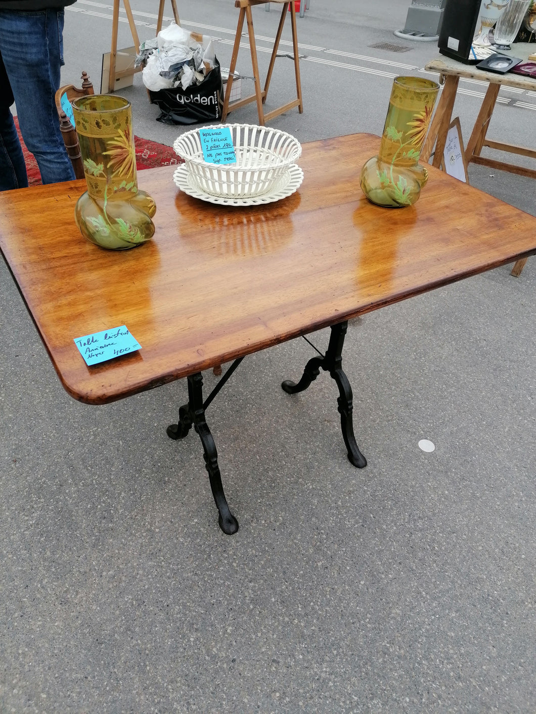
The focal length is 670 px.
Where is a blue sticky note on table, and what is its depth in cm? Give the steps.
Location: (106, 345)
Edges: (79, 349), (135, 340)
Apparent size = sqrt((135 - 79)^2 + (349 - 340)^2) = 57 px
True size: about 9.1 cm
Distance = focal length * true size / apparent size = 670 * 9.1 / 57 = 107.0 cm
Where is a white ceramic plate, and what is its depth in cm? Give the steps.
Location: (274, 195)
Edges: (176, 185), (300, 185)
Apparent size = 300 - 176 = 124 px
True size: about 27.4 cm
Distance = focal length * true size / apparent size = 670 * 27.4 / 124 = 148.0 cm
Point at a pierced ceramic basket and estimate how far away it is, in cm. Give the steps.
Location: (249, 165)
Edges: (187, 165), (300, 154)
Apparent size = sqrt((300 - 187)^2 + (165 - 154)^2) = 114 px
True size: about 24.6 cm
Distance = focal length * true size / apparent size = 670 * 24.6 / 114 = 144.6 cm
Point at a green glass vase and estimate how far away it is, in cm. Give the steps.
Location: (110, 176)
Edges: (98, 94), (121, 250)
Apparent size = sqrt((121 - 98)^2 + (250 - 94)^2) = 158 px
True size: about 28.6 cm
Distance = focal length * true size / apparent size = 670 * 28.6 / 158 = 121.3 cm
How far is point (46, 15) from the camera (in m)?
1.745
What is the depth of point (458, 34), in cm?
223.9
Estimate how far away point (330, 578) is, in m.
1.458
